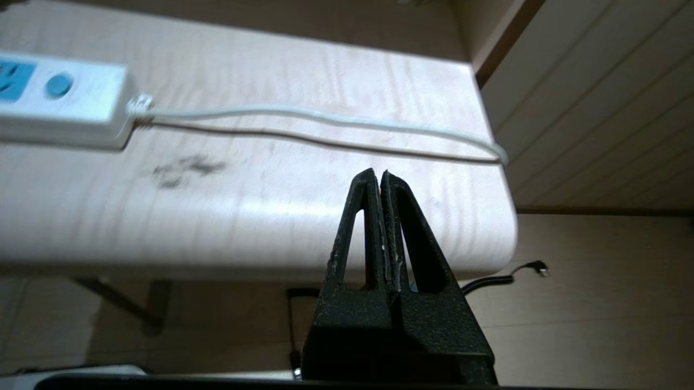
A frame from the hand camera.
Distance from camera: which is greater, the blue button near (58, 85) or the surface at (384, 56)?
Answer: the surface at (384, 56)
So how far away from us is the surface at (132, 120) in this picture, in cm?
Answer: around 24.9 cm
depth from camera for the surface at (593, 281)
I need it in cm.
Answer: around 125.8 cm
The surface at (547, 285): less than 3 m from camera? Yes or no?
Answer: yes
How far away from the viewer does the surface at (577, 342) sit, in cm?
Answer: around 115.3 cm
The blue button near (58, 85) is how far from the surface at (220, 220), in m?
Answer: around 0.134 m
